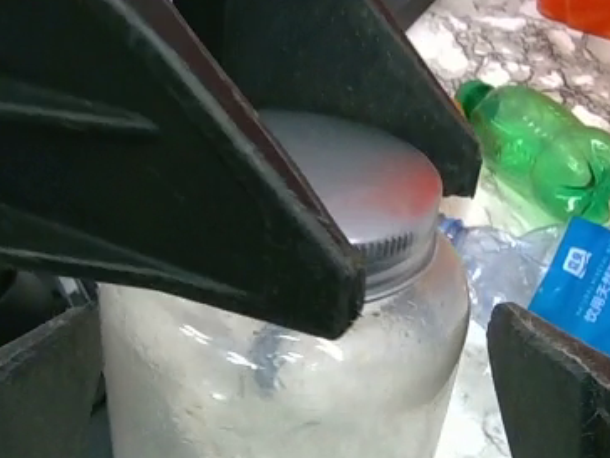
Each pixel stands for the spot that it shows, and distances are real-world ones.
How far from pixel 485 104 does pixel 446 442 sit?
233 mm

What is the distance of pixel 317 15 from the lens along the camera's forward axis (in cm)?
13.6

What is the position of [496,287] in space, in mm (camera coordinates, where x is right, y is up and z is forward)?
(117, -36, 399)

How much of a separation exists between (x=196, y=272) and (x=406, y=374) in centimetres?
3.8

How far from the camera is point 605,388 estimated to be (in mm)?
92

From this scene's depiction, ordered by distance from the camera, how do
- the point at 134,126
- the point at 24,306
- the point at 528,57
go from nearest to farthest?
1. the point at 134,126
2. the point at 24,306
3. the point at 528,57

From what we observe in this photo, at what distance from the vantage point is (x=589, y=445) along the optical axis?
3.61 inches

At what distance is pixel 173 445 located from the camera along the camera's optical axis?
114mm

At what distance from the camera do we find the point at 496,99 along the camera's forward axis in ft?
1.496

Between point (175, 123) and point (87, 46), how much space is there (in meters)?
0.016

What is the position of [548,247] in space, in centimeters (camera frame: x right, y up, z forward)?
(14.4, -1.1, 38.4)

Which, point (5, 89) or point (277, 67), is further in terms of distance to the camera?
point (277, 67)

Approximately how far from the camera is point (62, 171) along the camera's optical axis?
9.7cm

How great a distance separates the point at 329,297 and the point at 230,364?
0.024 meters

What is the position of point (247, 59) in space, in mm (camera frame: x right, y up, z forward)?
(-13, 38, 147)

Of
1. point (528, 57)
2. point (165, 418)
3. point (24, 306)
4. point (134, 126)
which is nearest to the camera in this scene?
point (134, 126)

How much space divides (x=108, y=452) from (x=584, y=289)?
0.310 m

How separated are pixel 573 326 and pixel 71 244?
326 mm

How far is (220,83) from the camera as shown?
8.5 cm

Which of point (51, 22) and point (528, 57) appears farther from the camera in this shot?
point (528, 57)

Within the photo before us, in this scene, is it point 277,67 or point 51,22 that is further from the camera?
point 277,67

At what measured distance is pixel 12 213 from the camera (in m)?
0.105

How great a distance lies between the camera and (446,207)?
473 mm
